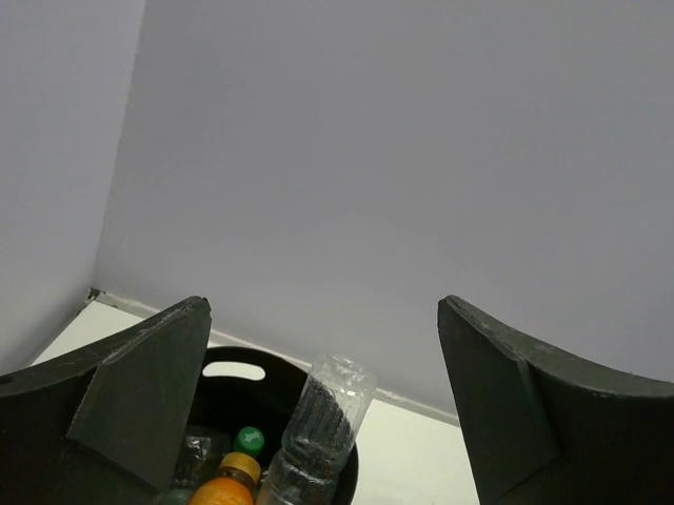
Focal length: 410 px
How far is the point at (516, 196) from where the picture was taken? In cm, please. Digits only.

66

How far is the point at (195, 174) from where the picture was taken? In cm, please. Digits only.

65

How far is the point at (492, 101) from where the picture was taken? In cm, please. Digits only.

59

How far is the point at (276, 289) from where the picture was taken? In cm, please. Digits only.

75

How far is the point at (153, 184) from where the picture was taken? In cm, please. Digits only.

66

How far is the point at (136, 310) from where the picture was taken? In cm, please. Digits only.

74

